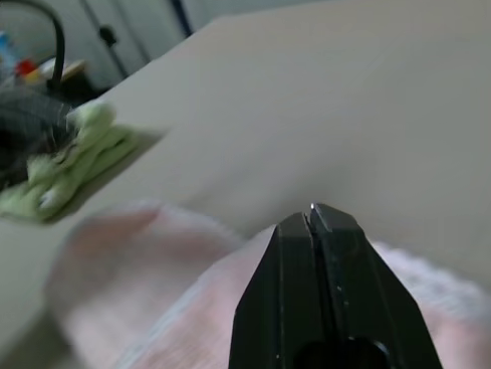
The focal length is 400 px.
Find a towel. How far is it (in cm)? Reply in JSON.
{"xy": [101, 142], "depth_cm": 44.2}
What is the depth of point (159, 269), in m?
0.276
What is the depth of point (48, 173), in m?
0.399
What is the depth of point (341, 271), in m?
0.068
